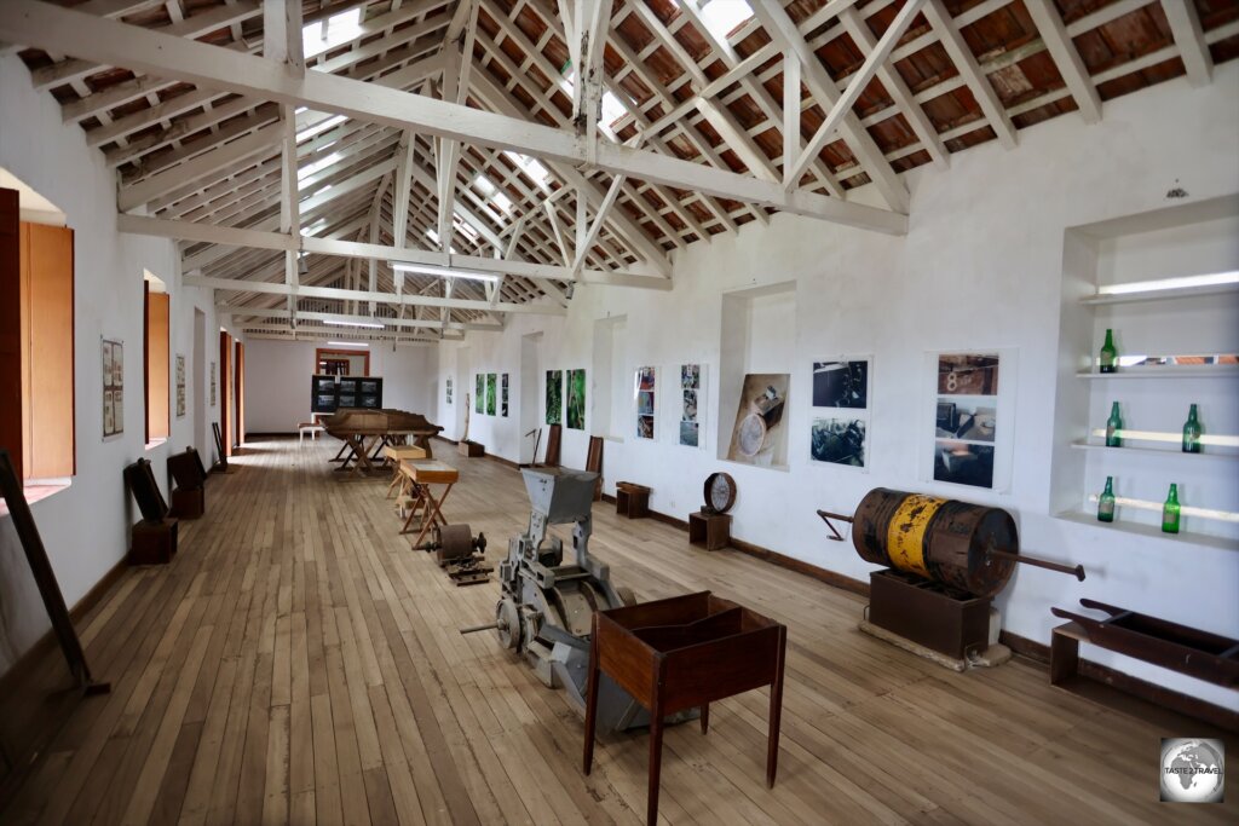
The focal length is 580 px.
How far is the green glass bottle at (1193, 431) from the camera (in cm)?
355.7
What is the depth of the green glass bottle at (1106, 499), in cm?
388.7
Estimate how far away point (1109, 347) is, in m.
3.99
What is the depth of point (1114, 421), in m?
3.96
